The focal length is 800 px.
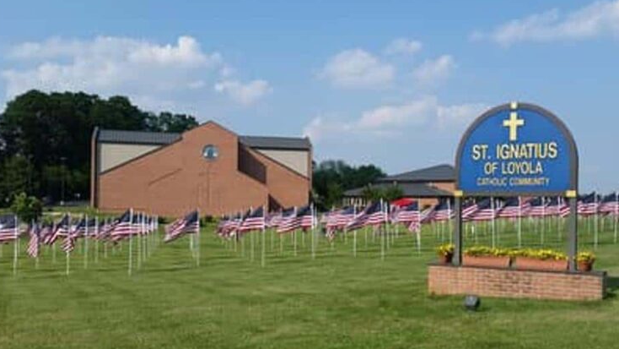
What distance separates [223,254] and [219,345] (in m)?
28.5

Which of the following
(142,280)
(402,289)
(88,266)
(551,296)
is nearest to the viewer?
(551,296)

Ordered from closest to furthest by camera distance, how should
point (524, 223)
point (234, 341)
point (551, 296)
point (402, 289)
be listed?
point (234, 341) < point (551, 296) < point (402, 289) < point (524, 223)

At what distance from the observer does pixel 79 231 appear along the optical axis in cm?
3820

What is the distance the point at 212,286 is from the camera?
2144cm

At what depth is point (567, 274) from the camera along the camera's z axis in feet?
46.5

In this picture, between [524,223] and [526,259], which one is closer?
[526,259]

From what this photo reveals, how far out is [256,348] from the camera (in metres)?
10.9

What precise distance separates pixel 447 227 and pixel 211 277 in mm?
32322

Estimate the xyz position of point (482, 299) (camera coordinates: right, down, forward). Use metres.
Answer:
(3.22, 2.32, 14.59)

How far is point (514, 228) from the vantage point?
54.1 m

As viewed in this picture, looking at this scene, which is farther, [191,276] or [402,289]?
[191,276]

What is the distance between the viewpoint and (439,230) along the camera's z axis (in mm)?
53161

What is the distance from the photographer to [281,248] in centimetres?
4146

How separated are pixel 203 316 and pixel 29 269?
22212 millimetres

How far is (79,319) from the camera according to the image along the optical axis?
14893 mm

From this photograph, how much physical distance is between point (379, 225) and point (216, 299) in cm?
2233

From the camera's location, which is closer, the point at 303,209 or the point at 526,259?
the point at 526,259

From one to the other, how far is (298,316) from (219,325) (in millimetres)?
1447

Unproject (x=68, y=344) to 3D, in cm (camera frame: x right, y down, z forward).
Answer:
(-355, 250, 1190)

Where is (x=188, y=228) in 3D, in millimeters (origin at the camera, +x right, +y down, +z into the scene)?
(-5060, 2269, 33661)

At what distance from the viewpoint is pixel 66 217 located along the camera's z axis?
38.1 m

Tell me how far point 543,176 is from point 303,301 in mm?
5410
